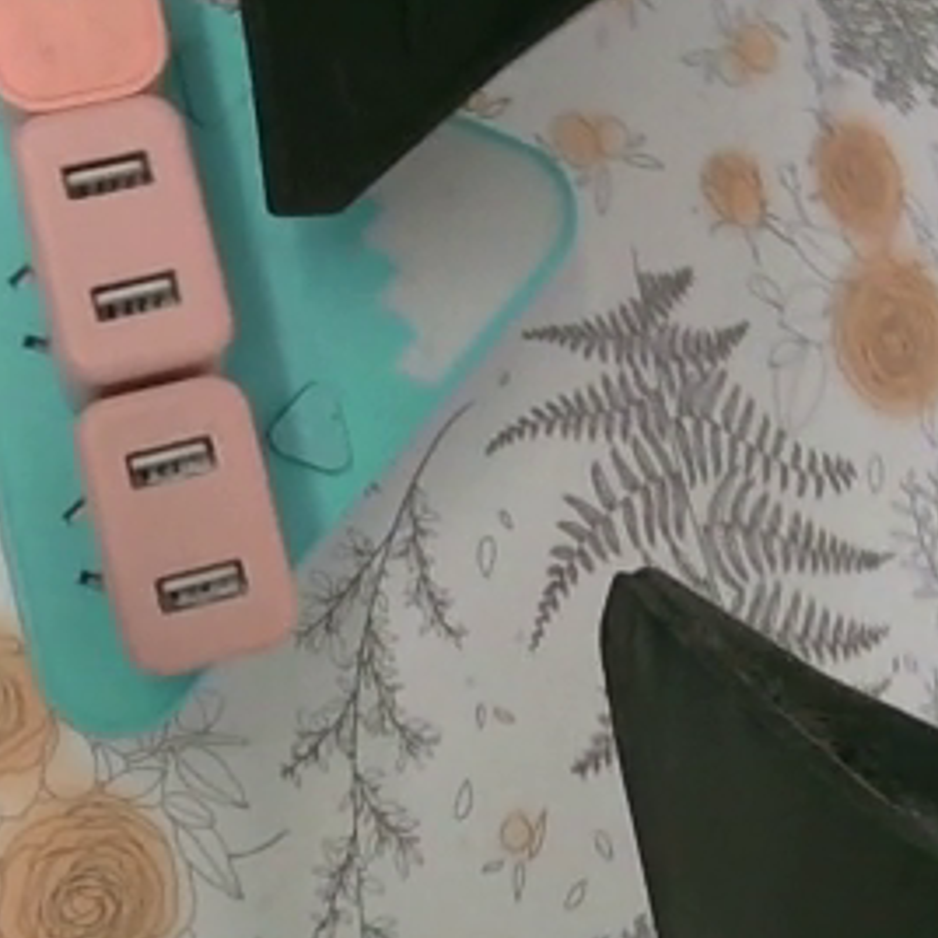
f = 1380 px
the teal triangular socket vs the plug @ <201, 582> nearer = plug
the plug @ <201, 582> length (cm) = 4.0
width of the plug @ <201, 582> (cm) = 2.4
